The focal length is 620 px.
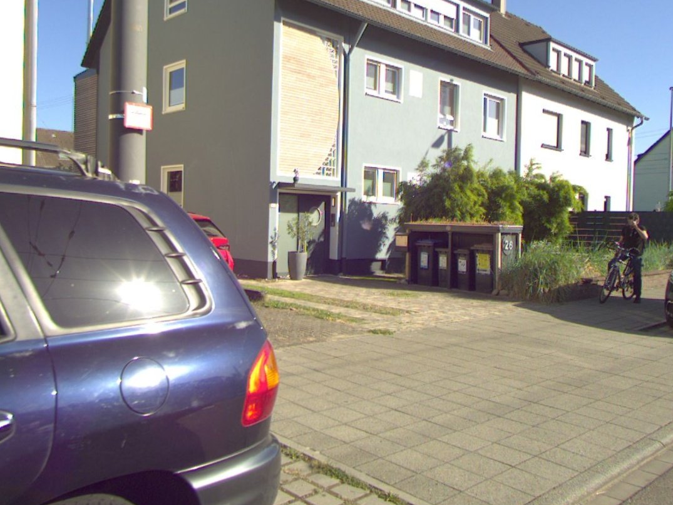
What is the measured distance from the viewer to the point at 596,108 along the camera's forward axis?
27.5 meters

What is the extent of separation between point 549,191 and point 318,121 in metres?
8.37

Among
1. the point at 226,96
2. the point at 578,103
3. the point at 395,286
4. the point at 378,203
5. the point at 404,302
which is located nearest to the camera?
the point at 404,302

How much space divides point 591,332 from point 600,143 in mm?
21012

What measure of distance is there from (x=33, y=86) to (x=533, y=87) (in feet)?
60.4

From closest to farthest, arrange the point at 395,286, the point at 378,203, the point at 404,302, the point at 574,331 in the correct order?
1. the point at 574,331
2. the point at 404,302
3. the point at 395,286
4. the point at 378,203

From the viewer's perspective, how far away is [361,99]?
55.5ft

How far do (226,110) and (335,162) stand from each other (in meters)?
3.17

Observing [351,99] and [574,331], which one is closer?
[574,331]

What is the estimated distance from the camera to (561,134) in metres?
25.6

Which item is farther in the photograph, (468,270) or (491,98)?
(491,98)

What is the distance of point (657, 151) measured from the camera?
222 feet

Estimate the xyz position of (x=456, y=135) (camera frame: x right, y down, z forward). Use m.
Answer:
(3.82, -3.60, 20.27)

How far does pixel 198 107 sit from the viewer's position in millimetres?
16834

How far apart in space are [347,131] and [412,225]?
10.7ft

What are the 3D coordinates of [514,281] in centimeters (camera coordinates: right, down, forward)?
(368, 57, 1341)

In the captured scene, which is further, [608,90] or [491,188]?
[608,90]

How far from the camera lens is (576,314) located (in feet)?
35.1

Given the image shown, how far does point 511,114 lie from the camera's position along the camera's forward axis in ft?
74.6

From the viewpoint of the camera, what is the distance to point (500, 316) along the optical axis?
10211 mm

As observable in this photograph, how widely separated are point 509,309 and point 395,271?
7.16 m

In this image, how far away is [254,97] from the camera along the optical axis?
15130 millimetres

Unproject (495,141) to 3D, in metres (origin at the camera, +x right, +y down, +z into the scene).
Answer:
(5.44, -3.71, 22.00)
